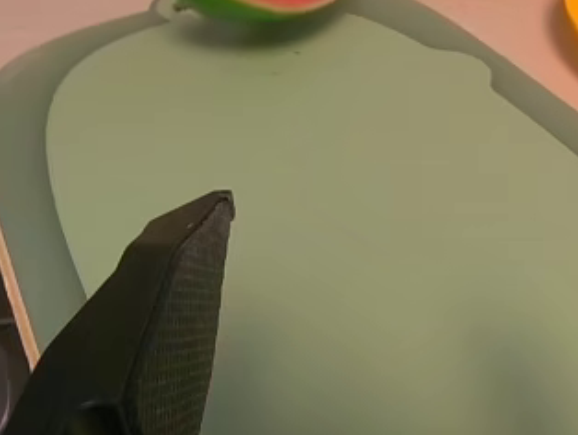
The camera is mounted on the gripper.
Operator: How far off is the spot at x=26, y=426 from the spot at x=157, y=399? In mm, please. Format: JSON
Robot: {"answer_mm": 16}
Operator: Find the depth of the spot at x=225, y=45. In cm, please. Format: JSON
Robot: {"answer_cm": 32.5}
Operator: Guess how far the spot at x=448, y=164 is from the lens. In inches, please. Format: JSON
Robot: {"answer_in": 10.6}
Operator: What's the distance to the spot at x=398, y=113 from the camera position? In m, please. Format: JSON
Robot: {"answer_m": 0.290}
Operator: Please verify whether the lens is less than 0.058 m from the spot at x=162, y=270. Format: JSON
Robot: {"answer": false}
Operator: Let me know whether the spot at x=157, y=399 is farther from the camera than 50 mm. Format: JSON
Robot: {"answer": true}
